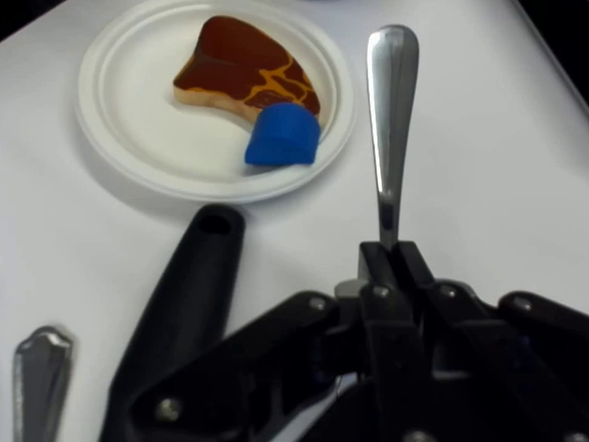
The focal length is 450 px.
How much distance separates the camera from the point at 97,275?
0.206 m

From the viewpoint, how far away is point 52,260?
0.206 m

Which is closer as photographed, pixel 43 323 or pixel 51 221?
pixel 43 323

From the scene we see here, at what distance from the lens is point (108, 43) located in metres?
0.254

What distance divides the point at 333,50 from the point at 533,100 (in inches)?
5.54

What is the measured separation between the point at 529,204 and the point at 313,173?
0.131 m

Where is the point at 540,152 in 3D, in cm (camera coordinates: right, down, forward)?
(15.4, -4.3, 27.9)

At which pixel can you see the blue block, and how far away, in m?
(283,134), 0.221 m

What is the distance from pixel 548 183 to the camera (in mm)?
268

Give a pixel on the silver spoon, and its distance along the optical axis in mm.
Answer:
(394,105), 163 mm

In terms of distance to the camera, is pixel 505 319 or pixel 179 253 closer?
pixel 505 319

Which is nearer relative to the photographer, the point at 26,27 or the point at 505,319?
the point at 505,319

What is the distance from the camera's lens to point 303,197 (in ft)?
0.790

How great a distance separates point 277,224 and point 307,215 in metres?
0.017

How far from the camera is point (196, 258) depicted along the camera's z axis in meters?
0.197

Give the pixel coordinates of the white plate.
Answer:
[148,140]

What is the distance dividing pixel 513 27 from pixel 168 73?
0.252 meters

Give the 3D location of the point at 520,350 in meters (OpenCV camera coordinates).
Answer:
(0.048, 0.028, 0.094)

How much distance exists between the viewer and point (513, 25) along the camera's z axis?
332 mm

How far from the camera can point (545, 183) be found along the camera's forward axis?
0.880 ft
